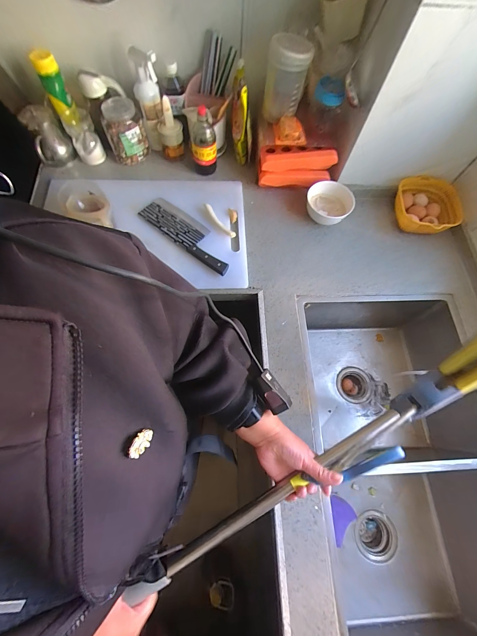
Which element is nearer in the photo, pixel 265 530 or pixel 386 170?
pixel 386 170

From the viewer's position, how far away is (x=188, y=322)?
0.368 metres

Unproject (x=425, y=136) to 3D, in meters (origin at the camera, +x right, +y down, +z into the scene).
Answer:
(0.460, -0.447, 0.677)

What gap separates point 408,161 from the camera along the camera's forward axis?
0.736m

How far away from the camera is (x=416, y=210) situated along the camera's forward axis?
77.6cm

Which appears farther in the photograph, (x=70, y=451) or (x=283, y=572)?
(x=283, y=572)

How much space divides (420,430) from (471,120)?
31.40 inches

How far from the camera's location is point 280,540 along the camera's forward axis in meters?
0.513

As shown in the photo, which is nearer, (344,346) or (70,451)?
(70,451)

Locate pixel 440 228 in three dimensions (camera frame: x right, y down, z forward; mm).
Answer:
(534, -238, 727)

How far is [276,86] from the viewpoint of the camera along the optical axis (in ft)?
2.249

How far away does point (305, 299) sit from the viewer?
705 millimetres

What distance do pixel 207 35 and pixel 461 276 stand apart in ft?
2.931

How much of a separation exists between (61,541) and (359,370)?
0.854 metres

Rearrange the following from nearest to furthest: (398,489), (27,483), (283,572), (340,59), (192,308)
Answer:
(27,483)
(192,308)
(283,572)
(340,59)
(398,489)

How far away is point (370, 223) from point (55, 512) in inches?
35.09

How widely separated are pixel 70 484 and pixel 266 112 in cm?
91.5

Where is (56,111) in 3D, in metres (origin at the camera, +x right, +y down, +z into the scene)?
(-0.488, -0.556, 0.740)

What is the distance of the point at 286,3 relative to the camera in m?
0.648

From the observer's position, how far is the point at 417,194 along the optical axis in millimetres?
786

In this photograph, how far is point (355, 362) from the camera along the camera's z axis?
33.95 inches

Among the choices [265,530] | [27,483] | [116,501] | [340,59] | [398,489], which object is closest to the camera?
[27,483]

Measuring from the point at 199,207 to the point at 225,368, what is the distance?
57.4 centimetres
